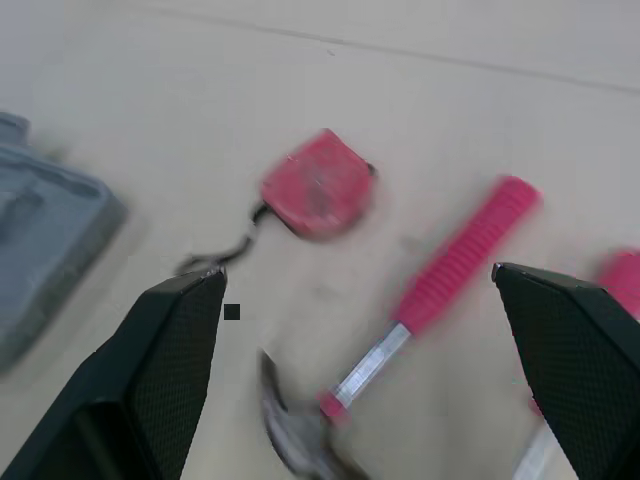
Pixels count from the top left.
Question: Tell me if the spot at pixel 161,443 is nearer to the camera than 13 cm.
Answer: yes

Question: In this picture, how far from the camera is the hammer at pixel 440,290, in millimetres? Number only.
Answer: 177

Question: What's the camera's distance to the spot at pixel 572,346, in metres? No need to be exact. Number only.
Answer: 0.07

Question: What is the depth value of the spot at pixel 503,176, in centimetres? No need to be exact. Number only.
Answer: 22

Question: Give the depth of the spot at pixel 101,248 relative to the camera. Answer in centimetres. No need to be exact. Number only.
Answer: 24

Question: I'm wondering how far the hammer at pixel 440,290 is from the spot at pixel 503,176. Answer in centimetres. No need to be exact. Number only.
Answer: 9

